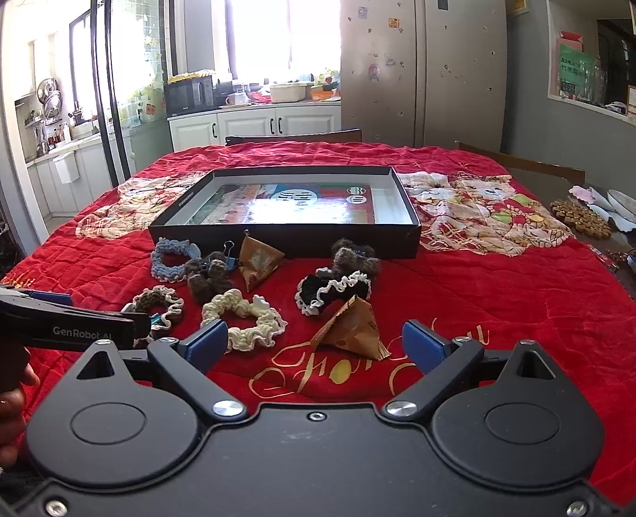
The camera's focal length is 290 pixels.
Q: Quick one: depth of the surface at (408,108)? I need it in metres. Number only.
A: 1.36
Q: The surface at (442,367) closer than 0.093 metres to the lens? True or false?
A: True.
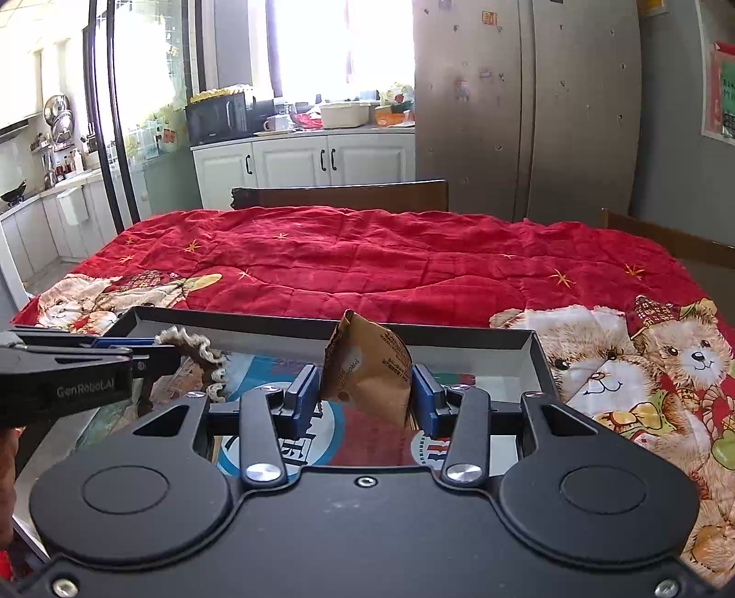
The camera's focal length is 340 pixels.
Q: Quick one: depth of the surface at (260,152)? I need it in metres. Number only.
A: 1.71
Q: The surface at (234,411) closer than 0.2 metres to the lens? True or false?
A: True.
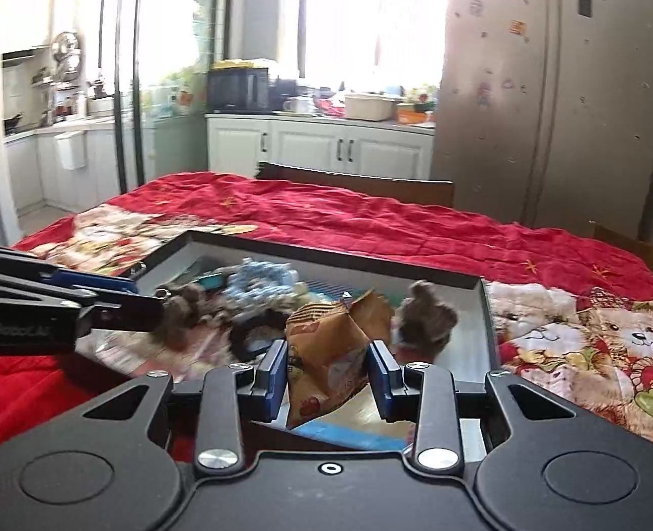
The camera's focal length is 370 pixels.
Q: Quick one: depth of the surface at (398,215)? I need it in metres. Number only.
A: 0.58
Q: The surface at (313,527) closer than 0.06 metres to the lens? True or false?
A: True.
